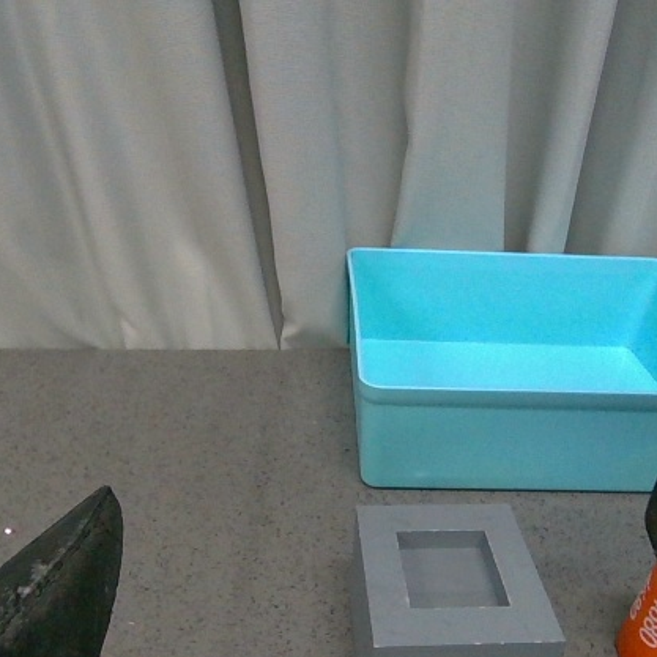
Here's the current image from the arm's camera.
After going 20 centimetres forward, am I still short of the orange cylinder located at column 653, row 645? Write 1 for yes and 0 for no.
0
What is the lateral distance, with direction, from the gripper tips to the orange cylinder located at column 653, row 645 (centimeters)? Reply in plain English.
About 17.4 centimetres to the right.
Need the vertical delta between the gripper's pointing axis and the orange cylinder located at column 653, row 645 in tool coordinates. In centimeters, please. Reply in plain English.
Move 22.7 centimetres down.
